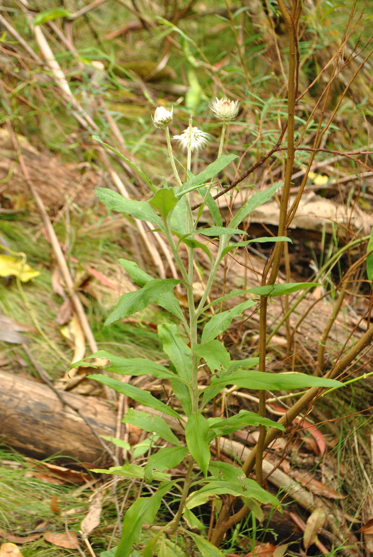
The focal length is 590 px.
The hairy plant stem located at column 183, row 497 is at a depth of forty-four centimetres.
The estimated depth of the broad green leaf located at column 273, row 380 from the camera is thirty-eight centimetres.
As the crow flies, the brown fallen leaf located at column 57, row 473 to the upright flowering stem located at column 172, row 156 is thirty-four centimetres.
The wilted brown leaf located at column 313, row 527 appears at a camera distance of forty-nine centimetres.
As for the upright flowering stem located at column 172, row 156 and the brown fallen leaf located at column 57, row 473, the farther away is the brown fallen leaf.
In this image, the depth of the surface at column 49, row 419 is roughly fifty-seven centimetres.
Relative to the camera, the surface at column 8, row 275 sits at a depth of seventy-one centimetres.
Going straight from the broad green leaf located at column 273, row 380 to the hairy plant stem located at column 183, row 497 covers thirteen centimetres.
